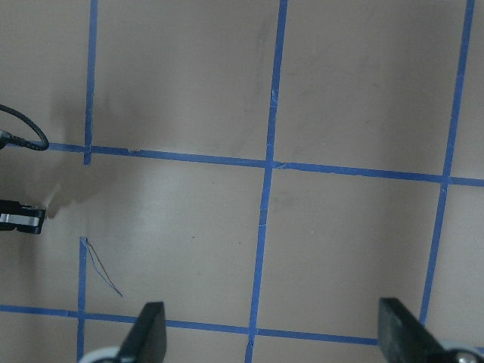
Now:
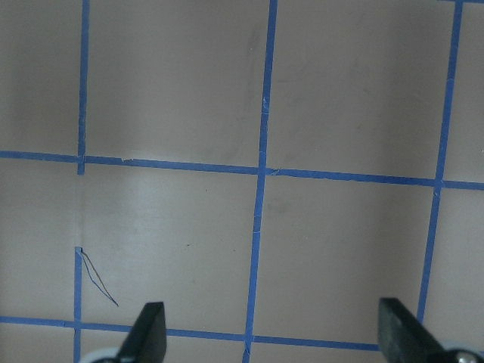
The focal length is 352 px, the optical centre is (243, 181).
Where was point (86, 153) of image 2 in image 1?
[93, 143]
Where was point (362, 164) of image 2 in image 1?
[370, 159]
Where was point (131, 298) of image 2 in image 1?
[136, 289]
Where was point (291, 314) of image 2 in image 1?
[295, 308]
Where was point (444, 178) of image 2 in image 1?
[451, 175]
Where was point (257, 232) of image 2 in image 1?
[263, 225]
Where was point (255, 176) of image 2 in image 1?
[263, 169]
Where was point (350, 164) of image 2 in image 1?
[358, 159]
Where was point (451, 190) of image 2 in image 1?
[458, 187]
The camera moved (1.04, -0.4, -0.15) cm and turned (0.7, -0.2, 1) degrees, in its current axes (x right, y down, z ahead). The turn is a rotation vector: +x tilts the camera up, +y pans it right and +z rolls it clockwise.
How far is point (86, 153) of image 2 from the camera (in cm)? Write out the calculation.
In image 1: (93, 143)
Lens distortion: small
With the camera's turn undone = (93, 143) rotated by (-0.7, 0.2, -1) degrees = (94, 150)
Disparity in x = 94 - 86 = 8 px, too small to triangulate
Estimated depth: about 47.8 cm
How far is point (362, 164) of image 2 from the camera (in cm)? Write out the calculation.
In image 1: (370, 159)
Lens distortion: small
With the camera's turn undone = (370, 159) rotated by (-0.7, 0.2, -1) degrees = (371, 161)
Disparity in x = 371 - 362 = 9 px, too small to triangulate
Estimated depth: about 47.3 cm
